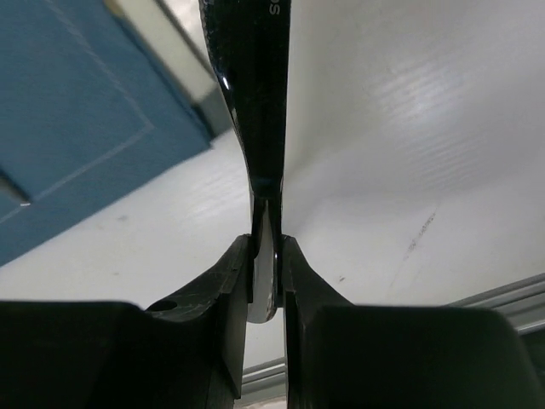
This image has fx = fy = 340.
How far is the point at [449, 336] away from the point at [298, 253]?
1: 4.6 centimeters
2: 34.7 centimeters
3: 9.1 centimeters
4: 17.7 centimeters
3

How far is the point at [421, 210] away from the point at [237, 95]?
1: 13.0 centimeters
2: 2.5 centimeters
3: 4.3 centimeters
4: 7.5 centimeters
1

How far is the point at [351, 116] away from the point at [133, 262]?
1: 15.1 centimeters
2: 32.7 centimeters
1

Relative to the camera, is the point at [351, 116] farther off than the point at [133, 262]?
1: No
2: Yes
1

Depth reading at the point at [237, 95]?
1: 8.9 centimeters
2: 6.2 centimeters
1

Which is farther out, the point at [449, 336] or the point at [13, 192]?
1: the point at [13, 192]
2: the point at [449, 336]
1

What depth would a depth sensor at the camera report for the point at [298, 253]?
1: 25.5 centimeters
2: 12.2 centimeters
2

